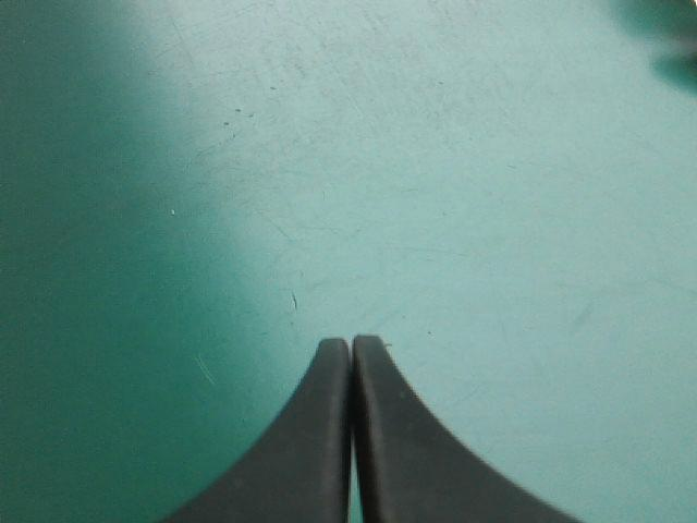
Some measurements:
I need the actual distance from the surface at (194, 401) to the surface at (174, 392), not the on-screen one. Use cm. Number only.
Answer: 1.1
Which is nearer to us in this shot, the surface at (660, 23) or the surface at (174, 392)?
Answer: surface at (174, 392)
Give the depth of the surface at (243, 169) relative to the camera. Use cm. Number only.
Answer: 33.6
